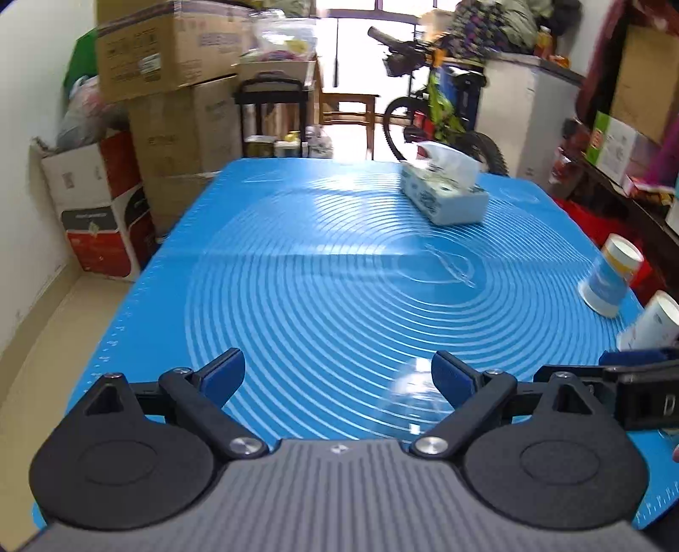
Which is closer: the blue silicone mat at (x=297, y=276), the point at (x=225, y=210)?
The blue silicone mat at (x=297, y=276)
How far does the camera sit from the tissue box at (x=446, y=200)?
396 millimeters
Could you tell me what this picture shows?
A dark gripper reaches over a blue mat marked with pale curved lines in a cluttered room, with a few items on the mat and stacked cartons and a bike in the background.
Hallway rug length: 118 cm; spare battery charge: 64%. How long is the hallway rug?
The hallway rug is 118 cm long.
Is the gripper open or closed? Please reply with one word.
Open
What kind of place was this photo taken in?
It was taken in a cluttered indoor room that looks like a home or storage area.
